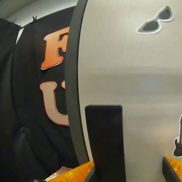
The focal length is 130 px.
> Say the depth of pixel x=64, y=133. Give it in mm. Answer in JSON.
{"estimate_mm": 872}
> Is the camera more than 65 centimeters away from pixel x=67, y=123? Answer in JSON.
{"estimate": true}
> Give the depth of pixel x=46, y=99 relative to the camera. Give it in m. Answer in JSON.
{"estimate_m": 0.891}
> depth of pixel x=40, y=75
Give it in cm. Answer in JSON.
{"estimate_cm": 90.9}
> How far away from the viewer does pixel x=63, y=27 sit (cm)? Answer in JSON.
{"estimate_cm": 87.1}
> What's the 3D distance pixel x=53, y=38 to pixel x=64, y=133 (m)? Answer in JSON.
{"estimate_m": 0.803}
